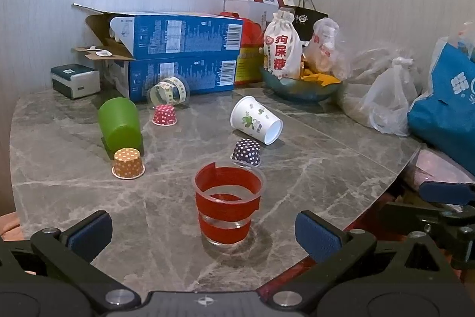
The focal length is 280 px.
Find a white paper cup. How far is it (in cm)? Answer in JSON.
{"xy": [256, 120], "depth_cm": 49.0}
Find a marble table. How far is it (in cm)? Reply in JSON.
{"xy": [336, 160], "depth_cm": 47.7}
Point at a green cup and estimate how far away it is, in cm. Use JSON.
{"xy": [119, 124], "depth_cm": 41.3}
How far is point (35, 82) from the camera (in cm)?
69.0
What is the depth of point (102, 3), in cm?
70.7
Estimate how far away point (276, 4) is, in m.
0.92
